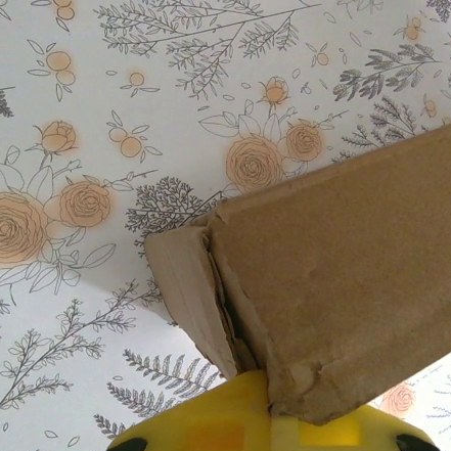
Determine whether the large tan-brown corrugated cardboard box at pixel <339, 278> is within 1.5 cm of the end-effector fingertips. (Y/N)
N

